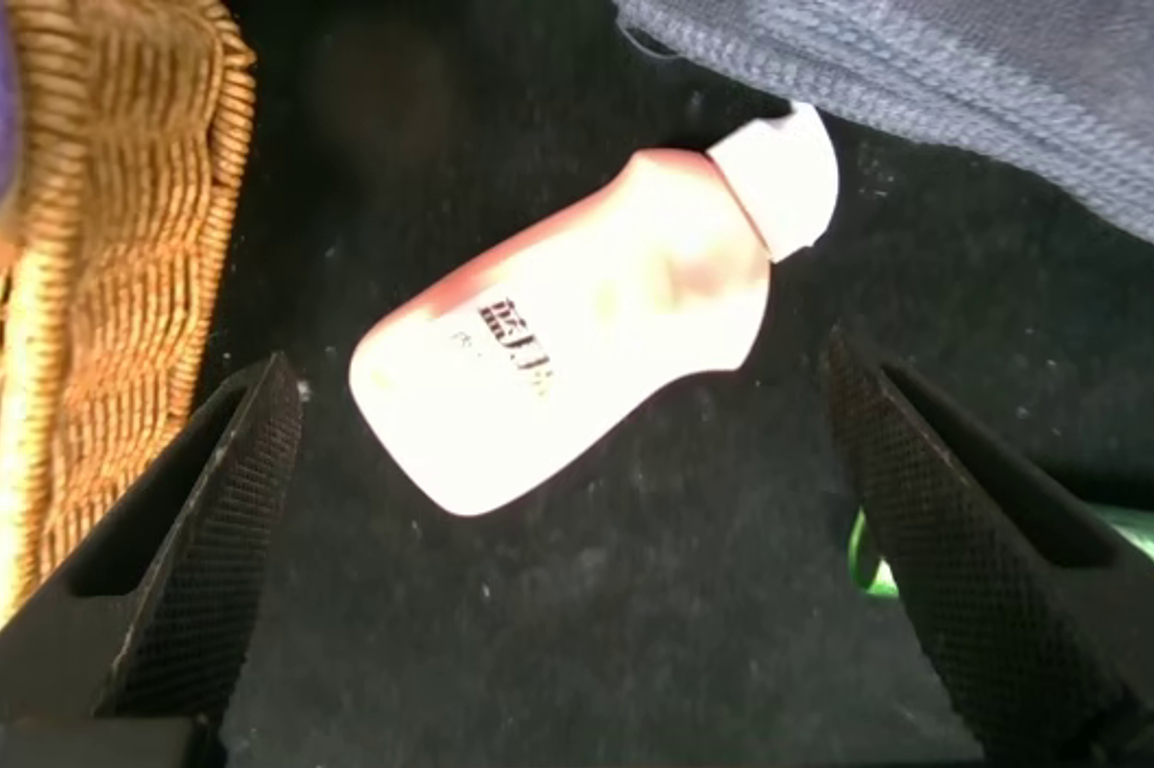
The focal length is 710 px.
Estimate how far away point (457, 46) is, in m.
0.159
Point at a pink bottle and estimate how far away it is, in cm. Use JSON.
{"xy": [568, 328], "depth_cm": 15.0}
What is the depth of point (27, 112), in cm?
10.8
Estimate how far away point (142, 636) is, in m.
0.069
